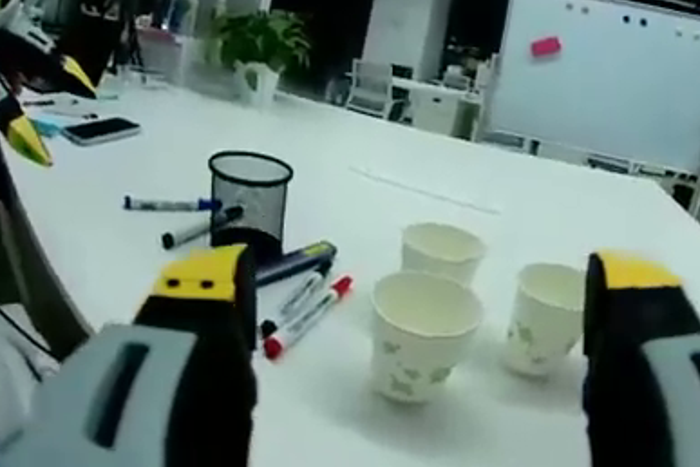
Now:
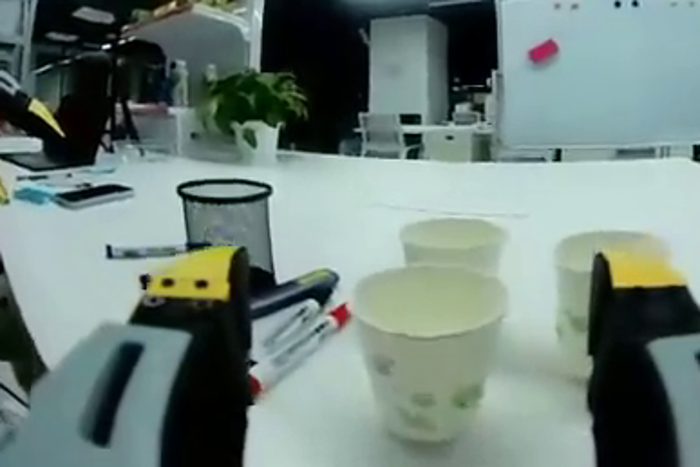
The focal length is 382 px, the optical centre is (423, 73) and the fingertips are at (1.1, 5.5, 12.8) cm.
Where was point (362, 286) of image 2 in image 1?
[379, 285]
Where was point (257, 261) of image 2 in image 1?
[272, 234]
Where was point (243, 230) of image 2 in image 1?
[264, 209]
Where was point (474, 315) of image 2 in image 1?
[460, 322]
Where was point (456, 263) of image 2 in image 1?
[448, 274]
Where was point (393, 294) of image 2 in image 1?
[401, 295]
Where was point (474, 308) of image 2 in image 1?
[460, 315]
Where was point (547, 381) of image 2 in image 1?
[494, 369]
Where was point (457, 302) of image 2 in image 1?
[444, 305]
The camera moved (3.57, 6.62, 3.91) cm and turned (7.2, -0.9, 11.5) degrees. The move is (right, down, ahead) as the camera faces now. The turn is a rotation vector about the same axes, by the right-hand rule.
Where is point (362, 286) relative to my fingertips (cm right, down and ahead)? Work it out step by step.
Same point in image 1: (379, 285)
Lens distortion: too large to triangulate
Estimated depth ≈ 16.2 cm
Right of the camera ≈ -3.0 cm
Down from the camera ≈ 10.3 cm
Offset = (right, down, depth) - fingertips = (-3.0, 10.3, 16.2) - (1.1, 5.5, 12.8) = (-4.1, 4.8, 3.4) cm
Between the fingers? no
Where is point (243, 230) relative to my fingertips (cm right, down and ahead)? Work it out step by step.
Same point in image 1: (264, 209)
Lens distortion: noticeable, but triangulation still works here
Corrected for the turn = (264, 209) rotated by (-7.2, 0.9, -11.5) degrees = (298, 295)
Shift in y = 295 - 230 = 65 px
Pixels from centre = 295 - 73 = 222 px
Depth = (focal length · move down - pixels from centre · move ahead) / shift = (382 · 6.62 - 222 · 3.91) / 65 = (2528.84 - 868.02) / 65 = 1660.82 / 65 = 25.6 cm
Right of the camera ≈ -14.2 cm
Down from the camera ≈ 12.3 cm
Offset = (right, down, depth) - fingertips = (-14.2, 12.3, 25.6) - (1.1, 5.5, 12.8) = (-15.3, 6.8, 12.8) cm
Between the fingers? no
